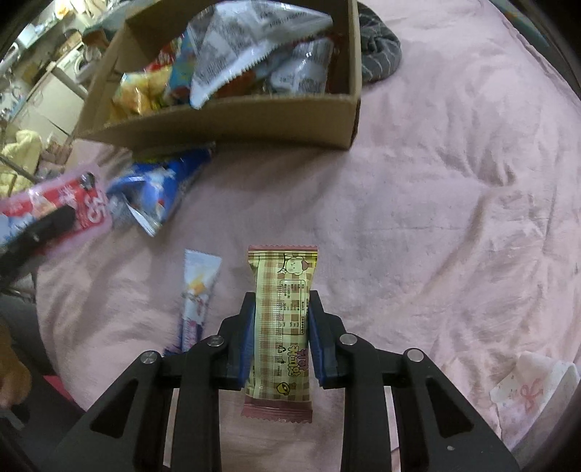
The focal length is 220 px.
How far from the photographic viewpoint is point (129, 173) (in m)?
0.150

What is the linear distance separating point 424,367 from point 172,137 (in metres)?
0.240

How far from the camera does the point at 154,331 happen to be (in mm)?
158

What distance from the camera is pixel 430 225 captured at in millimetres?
143

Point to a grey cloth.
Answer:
[381,58]

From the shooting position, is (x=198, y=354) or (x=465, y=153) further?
(x=465, y=153)

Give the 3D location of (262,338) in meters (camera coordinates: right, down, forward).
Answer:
(-0.010, 0.048, 0.103)

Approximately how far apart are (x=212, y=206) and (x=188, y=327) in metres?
0.102

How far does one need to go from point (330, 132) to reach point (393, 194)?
0.068 metres

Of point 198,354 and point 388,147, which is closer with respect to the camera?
point 198,354

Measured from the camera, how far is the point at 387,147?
0.169m

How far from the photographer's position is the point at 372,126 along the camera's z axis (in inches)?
7.00

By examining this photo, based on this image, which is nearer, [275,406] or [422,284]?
[275,406]

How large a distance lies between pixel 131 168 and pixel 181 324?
0.459 ft

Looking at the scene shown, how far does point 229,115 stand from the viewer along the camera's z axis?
127mm

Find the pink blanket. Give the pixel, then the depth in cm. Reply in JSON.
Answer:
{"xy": [454, 218], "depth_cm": 14.0}

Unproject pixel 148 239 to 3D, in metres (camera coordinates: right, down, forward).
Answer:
(-0.126, -0.002, 0.186)

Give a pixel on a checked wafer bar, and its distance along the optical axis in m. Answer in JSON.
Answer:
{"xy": [283, 327], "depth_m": 0.103}

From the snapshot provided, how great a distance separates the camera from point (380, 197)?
0.518ft

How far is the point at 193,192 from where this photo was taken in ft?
0.622
